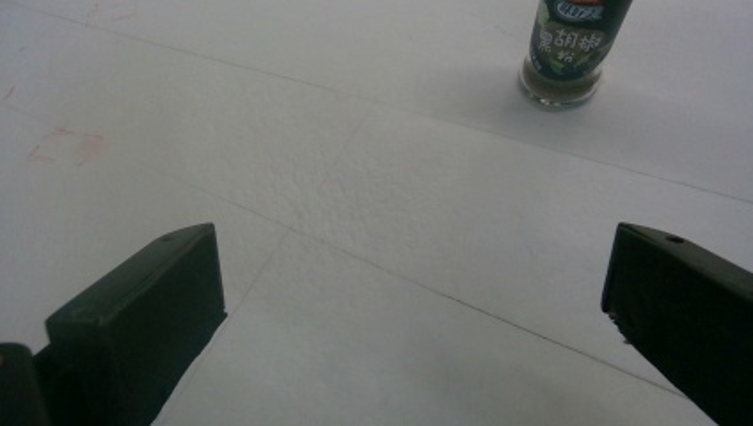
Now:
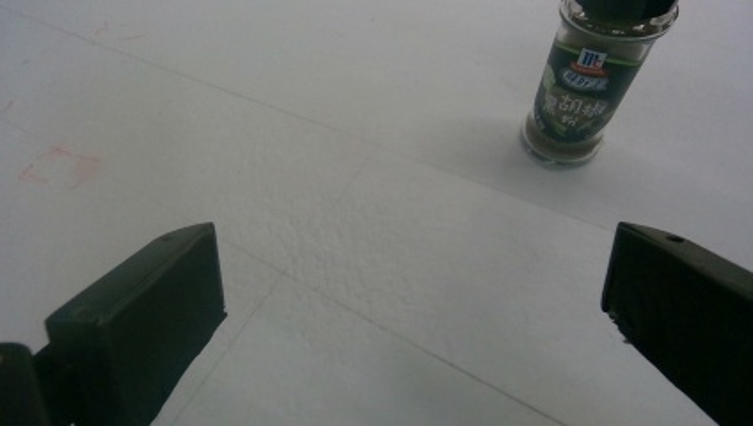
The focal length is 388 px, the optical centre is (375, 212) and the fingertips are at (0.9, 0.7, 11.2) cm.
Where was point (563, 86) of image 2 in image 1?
[558, 19]
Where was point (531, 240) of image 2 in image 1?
[533, 180]
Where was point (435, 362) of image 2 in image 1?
[444, 301]
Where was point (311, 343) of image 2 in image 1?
[322, 291]
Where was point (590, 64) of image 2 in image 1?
out of view
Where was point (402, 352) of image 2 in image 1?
[409, 293]
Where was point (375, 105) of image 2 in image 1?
[370, 62]
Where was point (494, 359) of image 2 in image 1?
[501, 293]
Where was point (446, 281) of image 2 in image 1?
[450, 224]
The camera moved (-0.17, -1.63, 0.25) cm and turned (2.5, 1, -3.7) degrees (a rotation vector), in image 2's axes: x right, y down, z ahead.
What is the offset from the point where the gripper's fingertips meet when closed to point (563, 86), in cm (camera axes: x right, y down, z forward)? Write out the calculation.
Same point in image 1: (558, 19)
Lens distortion: small
Without the rotation = (558, 19) rotated by (-2.5, -1, 3.7) degrees = (557, 53)
Disparity in y = 53 - 86 = -33 px
Pixels from centre = 53 - 212 = -159 px
Depth = (focal length × move down - pixels from centre × move ahead) / disparity = (388 × (-1.63) - (-159) × 0.25) / (-33) = (-632.44 - (-39.75)) / (-33) = -592.69 / (-33) = 18.0 cm
Right of the camera ≈ 8.8 cm
Down from the camera ≈ -5.9 cm
From the fingertips = (right, down, depth) - fingertips = (8.8, -5.9, 18.0) - (0.9, 0.7, 11.2) = (7.9, -6.6, 6.8) cm
Is that point where the fingertips would close? no
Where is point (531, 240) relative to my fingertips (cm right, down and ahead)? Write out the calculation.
Same point in image 1: (533, 180)
Lens distortion: small
Without the rotation = (533, 180) rotated by (-2.5, -1, 3.7) degrees = (526, 207)
Disparity in y = 207 - 240 = -33 px
Pixels from centre = 207 - 212 = -5 px
Depth = (focal length × move down - pixels from centre × move ahead) / disparity = (388 × (-1.63) - (-5) × 0.25) / (-33) = (-632.44 - (-1.25)) / (-33) = -631.19 / (-33) = 19.1 cm
Right of the camera = (x - centre x) × depth / focal length = (531 - 375) × 19.1 / 388 = 7.7 cm
Down from the camera = (y - centre y) × depth / focal length = (240 - 212) × 19.1 / 388 = 1.4 cm
From the fingertips = (right, down, depth) - fingertips = (7.7, 1.4, 19.1) - (0.9, 0.7, 11.2) = (6.8, 0.7, 7.9) cm
Is that point where the fingertips would close? no
